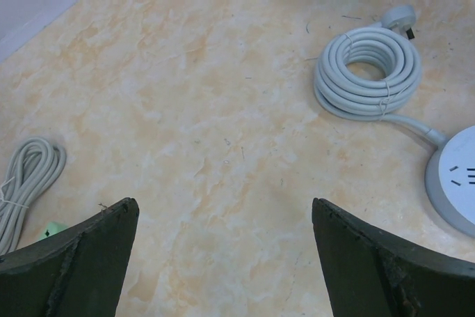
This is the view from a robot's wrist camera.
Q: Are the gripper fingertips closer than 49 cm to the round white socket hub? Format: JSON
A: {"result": true}
